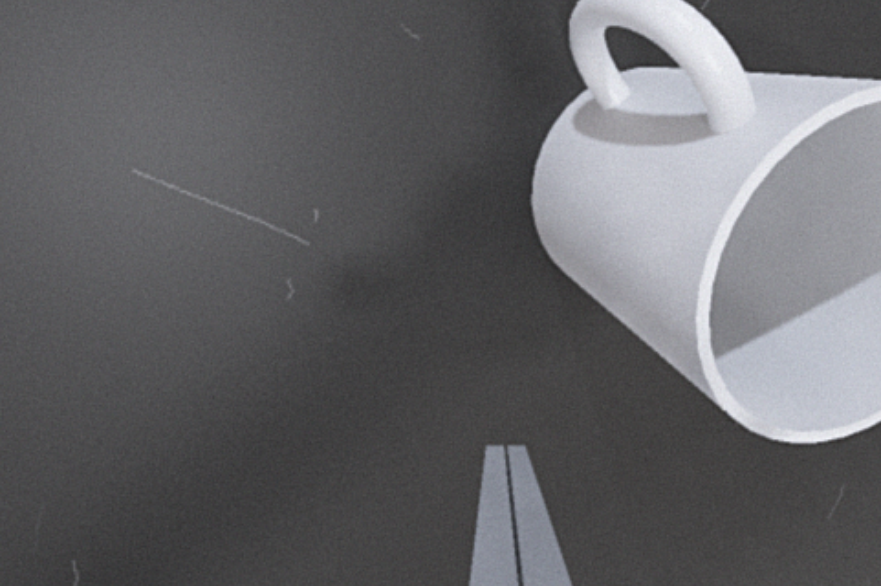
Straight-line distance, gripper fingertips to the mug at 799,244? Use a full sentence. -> Measured from the fingertips, the mug at 799,244 is 13.2 cm away.
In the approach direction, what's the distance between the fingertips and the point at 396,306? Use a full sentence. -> Along where the gripper points, the separation between its tips and the point at 396,306 is 8.2 cm.
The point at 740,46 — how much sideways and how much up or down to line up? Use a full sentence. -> To aim the arm at the point at 740,46, jog it 9.2 cm right and 9.1 cm up.
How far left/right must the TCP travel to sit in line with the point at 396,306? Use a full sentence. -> To line the gripper up with the point at 396,306, it needs to move 3.5 cm left.
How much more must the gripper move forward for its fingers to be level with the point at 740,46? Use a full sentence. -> In the gripper's forward direction, the gap from the tips to the point at 740,46 measures 11.8 cm.
